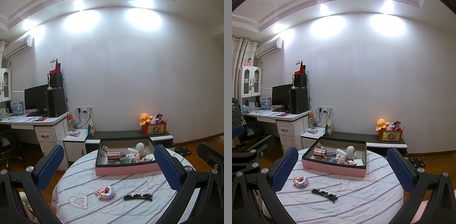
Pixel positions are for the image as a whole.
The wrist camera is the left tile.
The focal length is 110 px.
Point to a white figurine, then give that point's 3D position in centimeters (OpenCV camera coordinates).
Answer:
(140, 146), at (13.3, 16.0, 47.2)

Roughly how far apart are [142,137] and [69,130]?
3.962 feet

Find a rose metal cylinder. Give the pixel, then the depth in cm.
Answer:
(114, 156), 40.0 cm

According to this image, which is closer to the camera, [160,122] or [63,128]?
[63,128]

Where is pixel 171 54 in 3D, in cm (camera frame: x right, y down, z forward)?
(98.2, -94.3, 140.6)

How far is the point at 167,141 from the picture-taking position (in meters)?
1.27

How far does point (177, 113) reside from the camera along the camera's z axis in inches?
62.20

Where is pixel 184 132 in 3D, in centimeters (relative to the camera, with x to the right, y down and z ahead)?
(132.5, 36.5, 164.7)

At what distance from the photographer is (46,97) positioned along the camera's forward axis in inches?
47.23

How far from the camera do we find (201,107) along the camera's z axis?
1.55m

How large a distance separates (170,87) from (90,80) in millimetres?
1210

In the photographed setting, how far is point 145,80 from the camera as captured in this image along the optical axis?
1493 millimetres

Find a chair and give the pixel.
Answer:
[7, 148]

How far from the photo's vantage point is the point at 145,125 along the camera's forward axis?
4.705 feet

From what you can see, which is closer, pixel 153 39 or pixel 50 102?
pixel 50 102

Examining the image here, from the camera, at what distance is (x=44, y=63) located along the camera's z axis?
1439 millimetres

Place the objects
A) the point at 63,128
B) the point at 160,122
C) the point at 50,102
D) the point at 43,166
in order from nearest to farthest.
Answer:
the point at 43,166
the point at 50,102
the point at 63,128
the point at 160,122

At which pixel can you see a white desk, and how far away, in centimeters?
[39,123], 106.7 centimeters

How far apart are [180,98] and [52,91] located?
6.265 feet

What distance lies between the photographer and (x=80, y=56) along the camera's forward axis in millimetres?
1430

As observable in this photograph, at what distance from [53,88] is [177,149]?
2.13m

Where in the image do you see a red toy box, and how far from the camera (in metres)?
(153, 128), 1.403 metres

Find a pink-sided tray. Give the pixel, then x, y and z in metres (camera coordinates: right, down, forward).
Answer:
(126,170), at (0.057, 0.220, 0.370)
